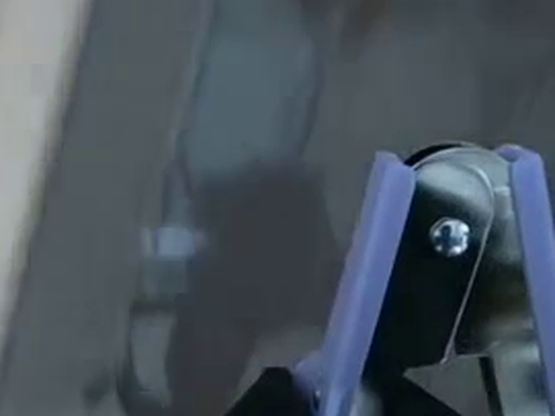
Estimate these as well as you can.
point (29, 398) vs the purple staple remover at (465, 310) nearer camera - The purple staple remover at (465, 310).
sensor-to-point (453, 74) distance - 0.190 metres.
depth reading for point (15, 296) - 0.180 metres.
